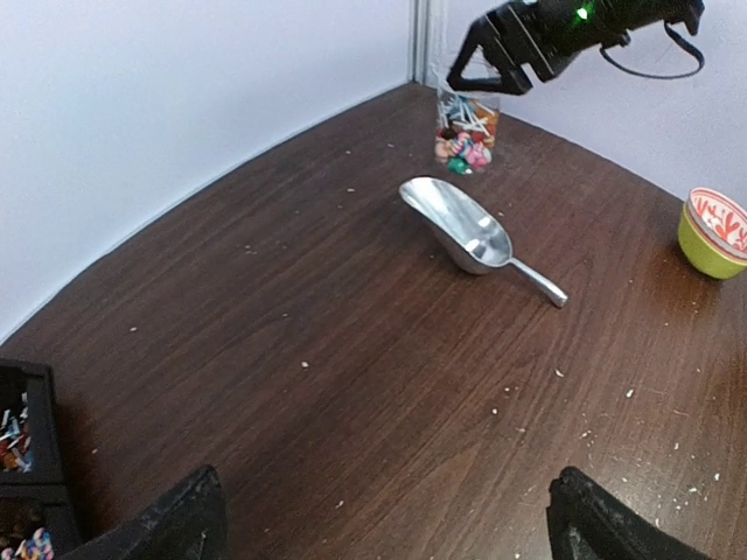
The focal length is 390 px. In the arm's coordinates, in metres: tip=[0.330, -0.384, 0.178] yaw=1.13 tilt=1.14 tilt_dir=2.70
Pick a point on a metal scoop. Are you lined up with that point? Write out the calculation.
Metal scoop: pixel (470, 233)
Where the gripper would land if it went straight down: (387, 544)
Offset right in the picture ≈ 0.077 m
Offset up in the picture ≈ 0.249 m
Picture right, in the arm's axes = (cos(yaw), sin(yaw)) = (cos(1.13), sin(1.13)) = (0.427, 0.904)
Picture up, in the arm's axes = (-sin(yaw), cos(yaw)) = (-0.904, 0.427)
Move = offset right * picture right + offset up * picture up = 0.077 * (0.427, 0.904) + 0.249 * (-0.904, 0.427) = (-0.192, 0.176) m
Goal = tip + move = (0.330, -0.384) + (-0.192, 0.176) = (0.138, -0.208) m
Distance to move = sqrt((-0.192)^2 + 0.176^2) = 0.260 m
Lined up (within 0.02 m)? 0.260 >= 0.02, so no
